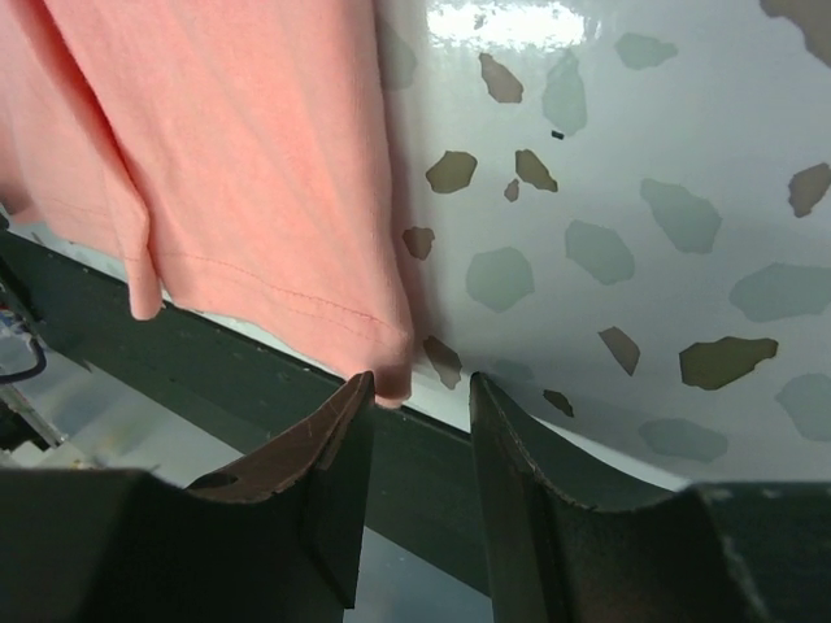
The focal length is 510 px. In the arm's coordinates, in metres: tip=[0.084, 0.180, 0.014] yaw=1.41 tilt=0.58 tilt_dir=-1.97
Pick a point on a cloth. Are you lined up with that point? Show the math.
Cloth: at (198, 139)
Where the gripper would land: (437, 361)
Error right in the image ≈ -0.071 m
Error up in the image ≈ 0.057 m
Image right, in the arm's axes = (cos(yaw), sin(yaw)) = (cos(1.41), sin(1.41)) = (0.160, 0.987)
Image up, in the arm's axes = (-sin(yaw), cos(yaw)) = (-0.987, 0.160)
Move = error right · image right + error up · image up = -0.071 · (0.160, 0.987) + 0.057 · (-0.987, 0.160) = (-0.068, -0.061) m
New position = tip + move = (0.084, 0.180) + (-0.068, -0.061) = (0.016, 0.119) m
Length of the move = √((-0.068)² + (-0.061)²) = 0.091 m
Lined up (within 0.02 m)? 0.091 ≥ 0.02, so no
